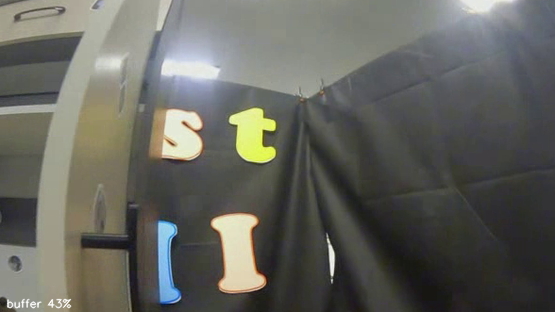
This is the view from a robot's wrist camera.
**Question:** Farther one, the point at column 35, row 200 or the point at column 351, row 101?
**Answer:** the point at column 351, row 101

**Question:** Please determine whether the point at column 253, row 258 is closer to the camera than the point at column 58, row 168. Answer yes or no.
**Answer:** no

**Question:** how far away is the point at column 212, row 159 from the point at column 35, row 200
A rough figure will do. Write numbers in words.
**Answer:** sixty-nine centimetres

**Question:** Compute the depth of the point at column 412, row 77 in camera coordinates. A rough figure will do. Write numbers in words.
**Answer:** eighty-nine centimetres

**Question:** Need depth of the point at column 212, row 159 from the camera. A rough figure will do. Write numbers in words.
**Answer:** one hundred thirteen centimetres

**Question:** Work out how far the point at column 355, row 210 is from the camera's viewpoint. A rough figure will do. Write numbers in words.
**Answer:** ninety-nine centimetres

